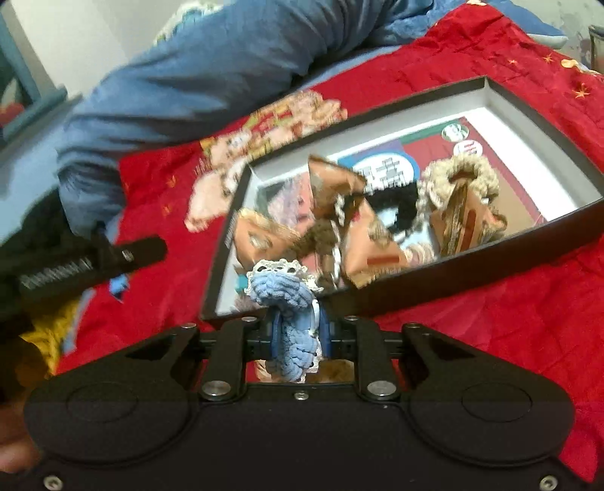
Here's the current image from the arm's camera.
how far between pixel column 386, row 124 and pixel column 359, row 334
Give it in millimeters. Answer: Roughly 266 millimeters.
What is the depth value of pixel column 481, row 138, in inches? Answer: It's 8.7 inches away.
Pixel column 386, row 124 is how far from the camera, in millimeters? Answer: 285 millimeters or so.
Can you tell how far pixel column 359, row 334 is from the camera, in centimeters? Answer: Close to 8.6 centimeters.
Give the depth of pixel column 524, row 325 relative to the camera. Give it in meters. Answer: The depth is 0.121 meters.
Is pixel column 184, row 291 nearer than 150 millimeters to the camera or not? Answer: No
